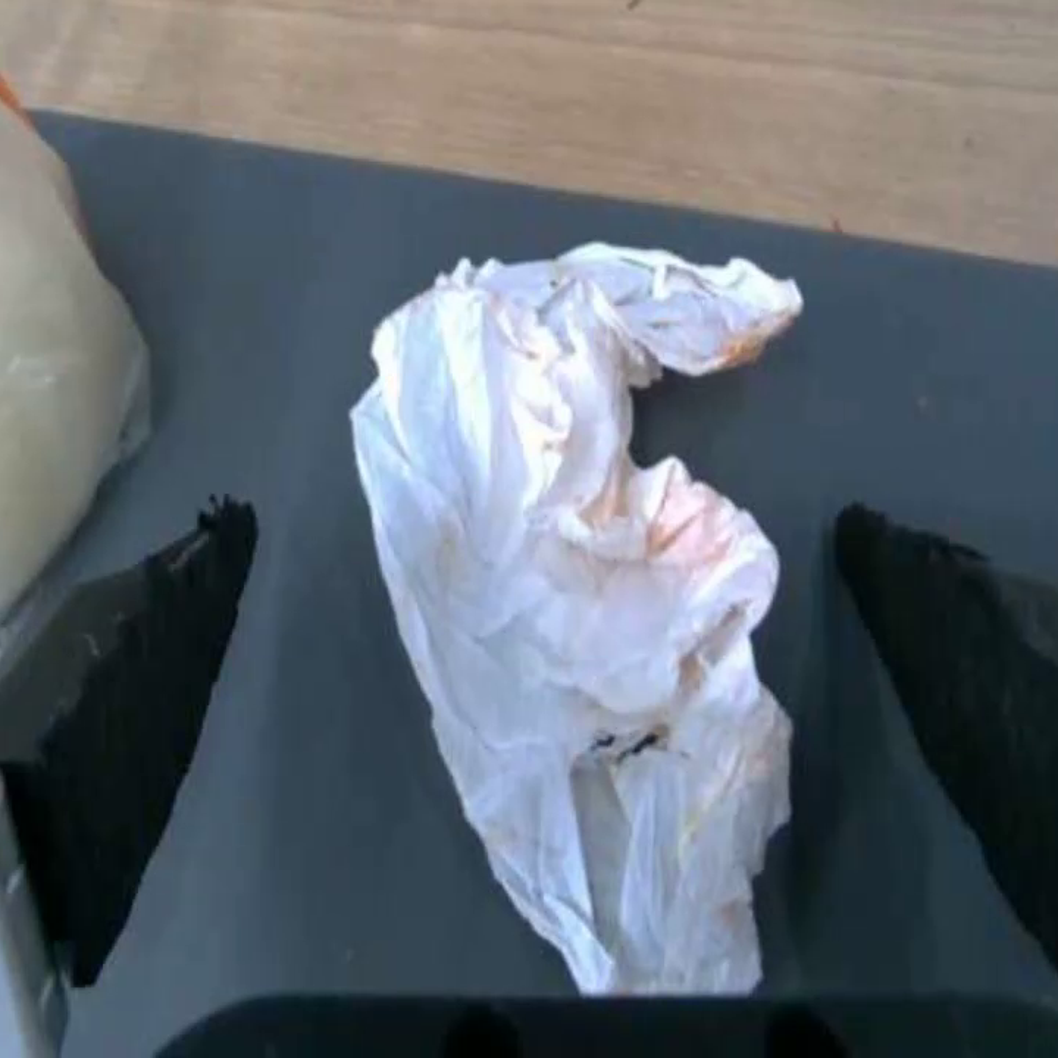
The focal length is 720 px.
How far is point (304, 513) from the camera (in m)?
0.13
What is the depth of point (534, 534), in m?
0.11
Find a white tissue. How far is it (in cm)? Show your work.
Pixel: (581, 592)
Edges: (395, 614), (755, 623)
Span in the image = √((755 - 395)² + (623 - 614)²) = 360 px
Physical span ≈ 5.3 cm
Depth = focal length · physical span / span in the image = 720 · 5.3 / 360 = 10.6 cm
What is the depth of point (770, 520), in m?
0.12
